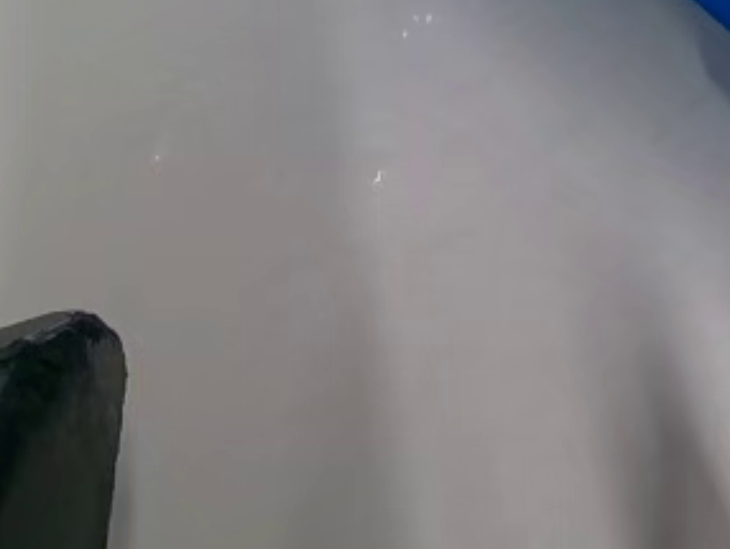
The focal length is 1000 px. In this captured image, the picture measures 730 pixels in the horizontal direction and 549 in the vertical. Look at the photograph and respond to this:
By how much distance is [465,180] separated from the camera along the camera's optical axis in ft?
0.55

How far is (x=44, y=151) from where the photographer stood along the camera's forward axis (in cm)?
18.3

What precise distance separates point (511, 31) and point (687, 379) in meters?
0.07

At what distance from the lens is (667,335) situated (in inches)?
5.89

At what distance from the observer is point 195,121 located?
181 millimetres

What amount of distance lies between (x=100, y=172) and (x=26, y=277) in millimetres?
23

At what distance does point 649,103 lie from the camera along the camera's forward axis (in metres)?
0.17

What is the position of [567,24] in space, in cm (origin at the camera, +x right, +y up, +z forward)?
(3.7, 4.5, 17.9)

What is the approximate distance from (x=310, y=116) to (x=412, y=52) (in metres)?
0.02

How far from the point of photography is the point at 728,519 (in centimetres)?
13.6

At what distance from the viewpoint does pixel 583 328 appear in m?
0.15

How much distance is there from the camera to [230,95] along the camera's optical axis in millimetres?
182

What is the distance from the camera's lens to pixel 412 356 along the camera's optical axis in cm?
15.5

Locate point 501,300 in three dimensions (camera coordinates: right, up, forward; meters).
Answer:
(0.022, -0.004, 0.157)

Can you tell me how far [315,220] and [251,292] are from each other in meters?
0.02

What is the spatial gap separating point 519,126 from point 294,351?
54 millimetres

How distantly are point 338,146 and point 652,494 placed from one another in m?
0.08

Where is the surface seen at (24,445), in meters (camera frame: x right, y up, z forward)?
(-0.024, -0.012, 0.070)
